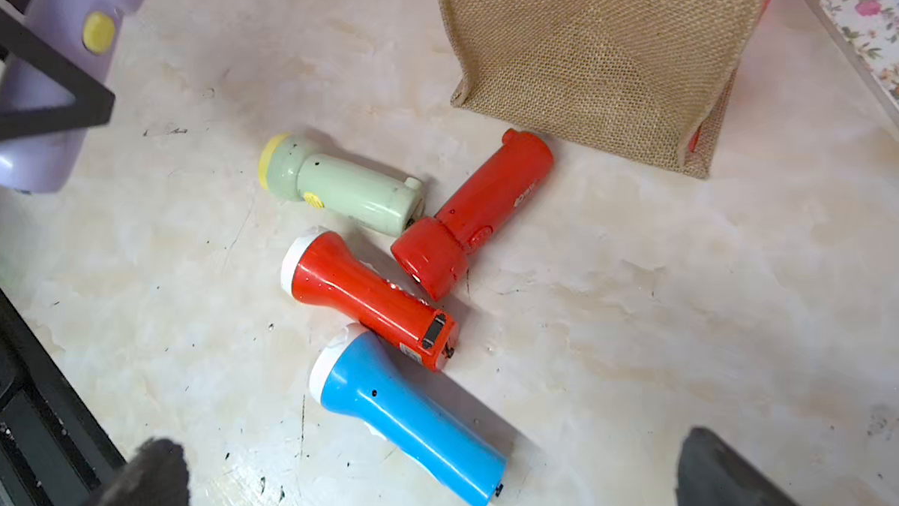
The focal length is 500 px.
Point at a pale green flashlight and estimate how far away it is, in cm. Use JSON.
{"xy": [377, 200], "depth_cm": 34.4}
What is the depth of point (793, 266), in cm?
30.2
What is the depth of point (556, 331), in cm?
31.5
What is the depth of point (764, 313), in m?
0.295
